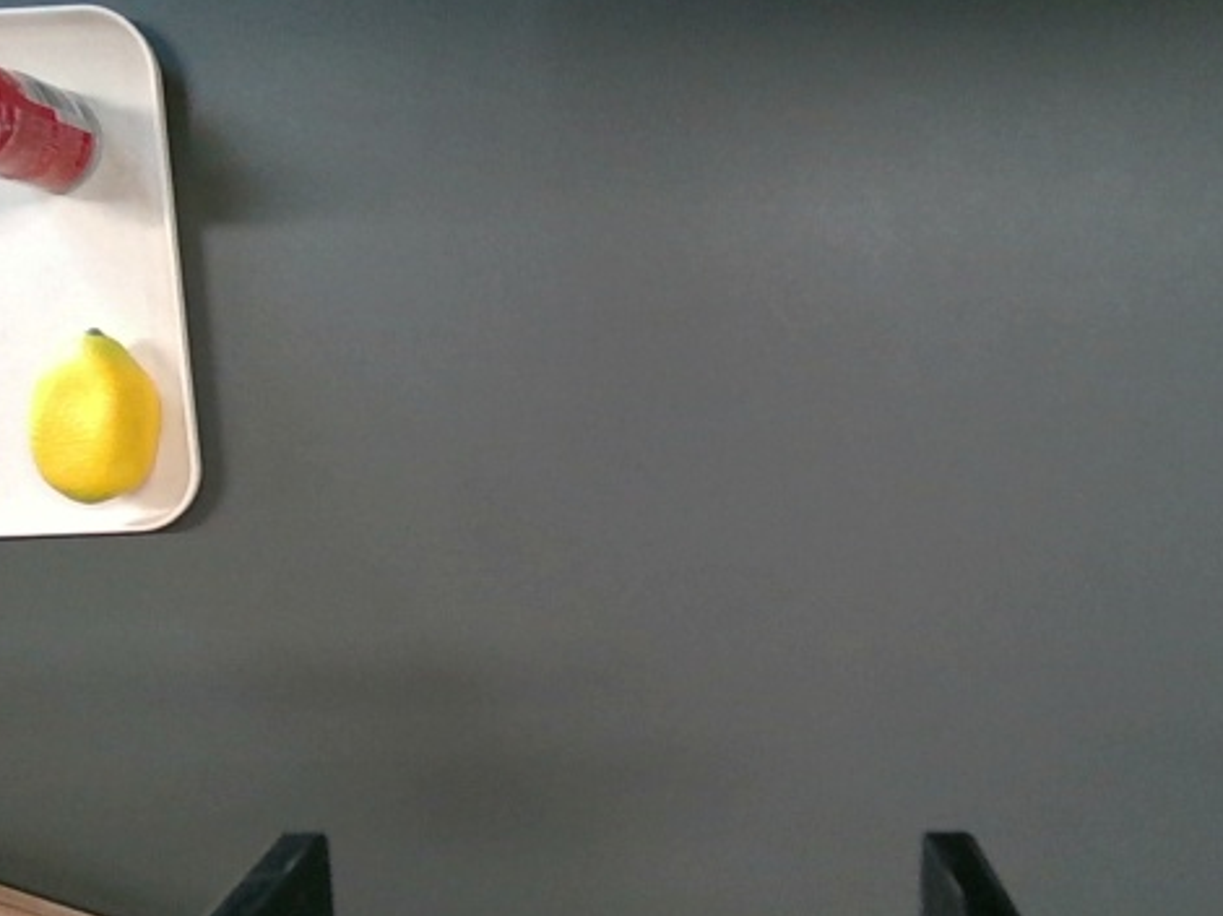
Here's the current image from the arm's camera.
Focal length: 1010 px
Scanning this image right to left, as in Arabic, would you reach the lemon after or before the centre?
After
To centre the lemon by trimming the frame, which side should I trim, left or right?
Right
